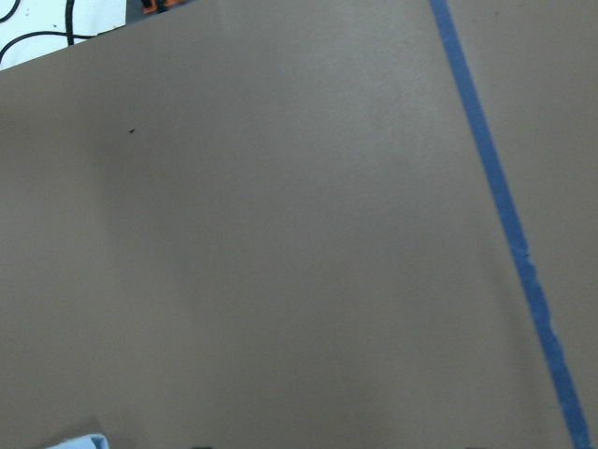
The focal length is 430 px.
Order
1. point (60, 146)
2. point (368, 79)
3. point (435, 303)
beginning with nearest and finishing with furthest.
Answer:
point (435, 303)
point (368, 79)
point (60, 146)

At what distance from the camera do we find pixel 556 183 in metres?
0.25

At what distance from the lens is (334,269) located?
10.31 inches

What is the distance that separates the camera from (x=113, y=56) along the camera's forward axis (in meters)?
0.31

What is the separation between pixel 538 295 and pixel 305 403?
0.480 ft

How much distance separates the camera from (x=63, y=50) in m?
0.32

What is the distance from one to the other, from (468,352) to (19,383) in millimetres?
282

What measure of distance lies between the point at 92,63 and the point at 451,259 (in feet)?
0.92

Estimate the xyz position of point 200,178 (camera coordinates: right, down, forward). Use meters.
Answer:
(-0.066, -0.030, 0.284)

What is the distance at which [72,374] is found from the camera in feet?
0.91

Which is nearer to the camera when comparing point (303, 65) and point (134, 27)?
point (303, 65)

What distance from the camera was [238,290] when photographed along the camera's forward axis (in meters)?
0.27

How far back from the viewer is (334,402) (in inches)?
9.82

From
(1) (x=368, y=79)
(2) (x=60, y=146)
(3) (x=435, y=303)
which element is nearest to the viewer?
(3) (x=435, y=303)

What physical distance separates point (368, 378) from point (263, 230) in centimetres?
10.8

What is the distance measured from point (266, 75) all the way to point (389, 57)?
81 mm

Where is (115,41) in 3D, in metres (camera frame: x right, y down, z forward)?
(-0.133, -0.131, 0.311)

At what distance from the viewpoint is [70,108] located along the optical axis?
1.010 ft

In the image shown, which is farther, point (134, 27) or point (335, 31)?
point (134, 27)

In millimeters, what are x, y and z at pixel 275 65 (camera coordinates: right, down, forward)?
(-17, -106, 289)

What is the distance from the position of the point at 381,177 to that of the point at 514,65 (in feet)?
0.35

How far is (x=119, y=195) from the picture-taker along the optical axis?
29.1 centimetres
